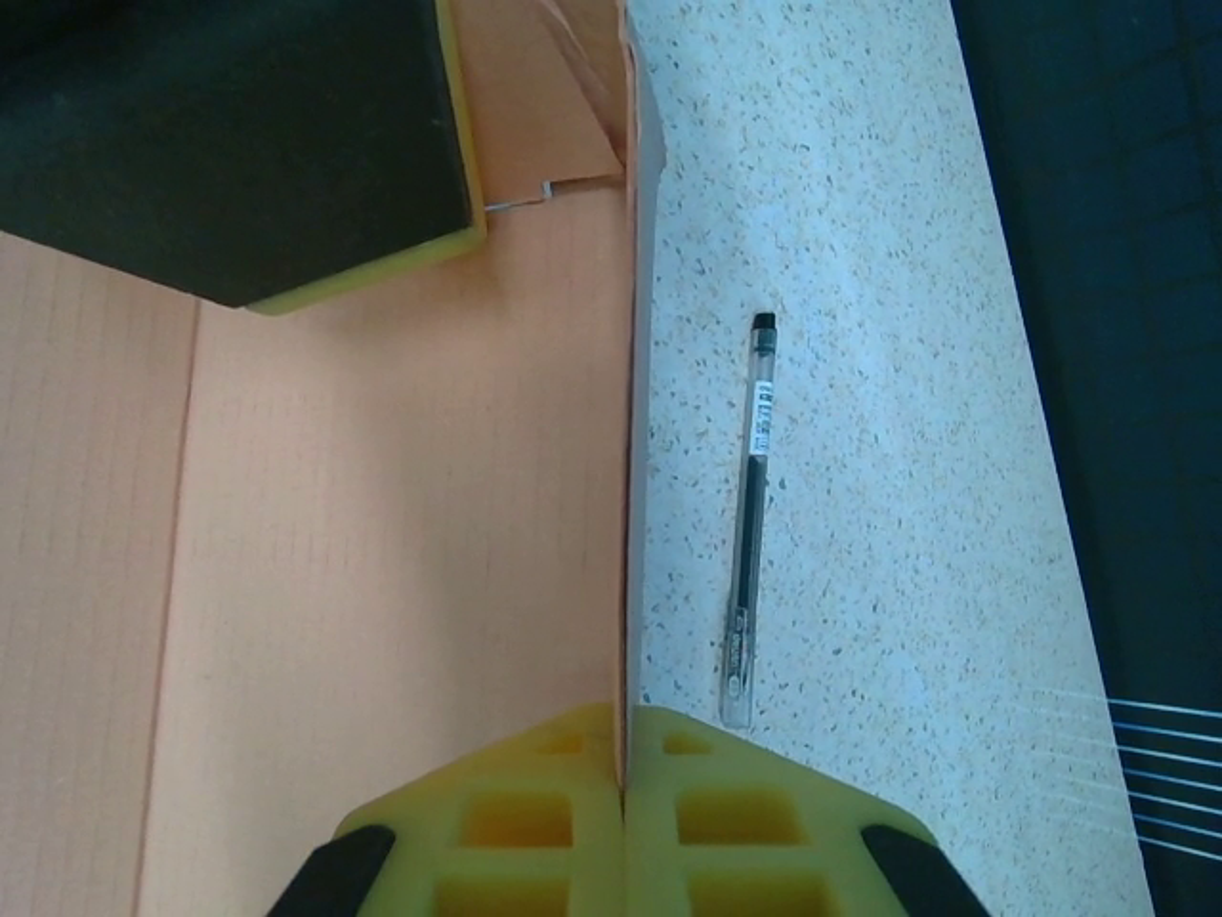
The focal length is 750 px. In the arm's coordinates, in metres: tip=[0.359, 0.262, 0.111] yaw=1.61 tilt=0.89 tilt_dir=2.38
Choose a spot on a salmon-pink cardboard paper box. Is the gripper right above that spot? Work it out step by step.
Salmon-pink cardboard paper box: pixel (384, 537)
Going straight down, the gripper lands at: (432, 690)
Offset right in the picture ≈ -0.005 m
Offset up in the picture ≈ 0.027 m
Picture right, in the arm's axes = (cos(yaw), sin(yaw)) = (cos(1.61), sin(1.61)) = (-0.039, 0.999)
Picture up, in the arm's axes = (-sin(yaw), cos(yaw)) = (-0.999, -0.039)
Move = offset right · picture right + offset up · picture up = -0.005 · (-0.039, 0.999) + 0.027 · (-0.999, -0.039) = (-0.027, -0.006) m
New position = tip + move = (0.359, 0.262) + (-0.027, -0.006) = (0.332, 0.256) m
Distance to move = √((-0.027)² + (-0.006)²) = 0.028 m
Lined up (within 0.02 m)? 0.028 ≥ 0.02, so no
